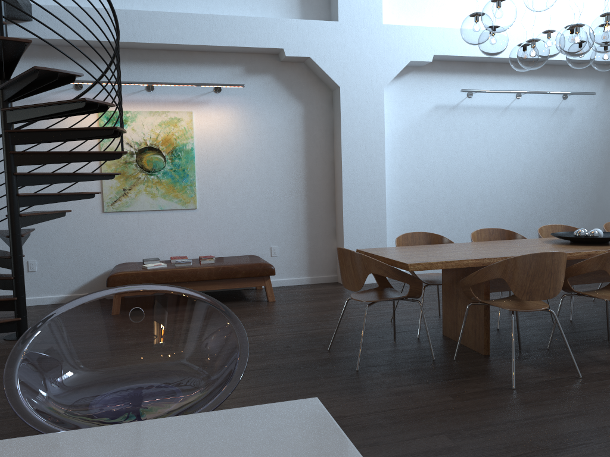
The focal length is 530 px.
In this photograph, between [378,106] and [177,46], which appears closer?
[177,46]

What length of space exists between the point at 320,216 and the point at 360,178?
0.74m

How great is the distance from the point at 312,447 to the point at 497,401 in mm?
2591

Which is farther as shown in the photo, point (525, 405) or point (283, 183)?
point (283, 183)

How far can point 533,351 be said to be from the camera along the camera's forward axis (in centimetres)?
395

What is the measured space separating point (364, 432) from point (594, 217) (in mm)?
6998

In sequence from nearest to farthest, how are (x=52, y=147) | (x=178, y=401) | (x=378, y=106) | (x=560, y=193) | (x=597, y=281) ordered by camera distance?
1. (x=178, y=401)
2. (x=597, y=281)
3. (x=52, y=147)
4. (x=378, y=106)
5. (x=560, y=193)

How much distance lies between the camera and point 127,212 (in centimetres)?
639

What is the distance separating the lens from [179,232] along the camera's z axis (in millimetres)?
6570

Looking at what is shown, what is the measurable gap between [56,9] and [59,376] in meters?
5.71

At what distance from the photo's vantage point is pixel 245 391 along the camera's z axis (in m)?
3.33

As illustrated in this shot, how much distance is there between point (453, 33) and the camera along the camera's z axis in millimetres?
7045

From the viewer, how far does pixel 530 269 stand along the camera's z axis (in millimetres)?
3271

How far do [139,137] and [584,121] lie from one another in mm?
6486

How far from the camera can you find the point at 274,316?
5.30 m

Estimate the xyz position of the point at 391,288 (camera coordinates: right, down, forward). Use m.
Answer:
(0.68, 0.48, 4.19)

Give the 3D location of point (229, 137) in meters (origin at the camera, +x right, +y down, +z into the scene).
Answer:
(-0.96, -1.15, 6.65)

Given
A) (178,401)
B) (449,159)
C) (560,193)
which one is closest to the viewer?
(178,401)

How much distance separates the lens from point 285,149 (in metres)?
6.85

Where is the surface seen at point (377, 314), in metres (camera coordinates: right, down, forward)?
(0.72, 0.86, 5.25)

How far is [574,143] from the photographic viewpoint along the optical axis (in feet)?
26.3

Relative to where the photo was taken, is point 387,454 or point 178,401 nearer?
point 178,401

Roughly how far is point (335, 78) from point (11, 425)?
204 inches
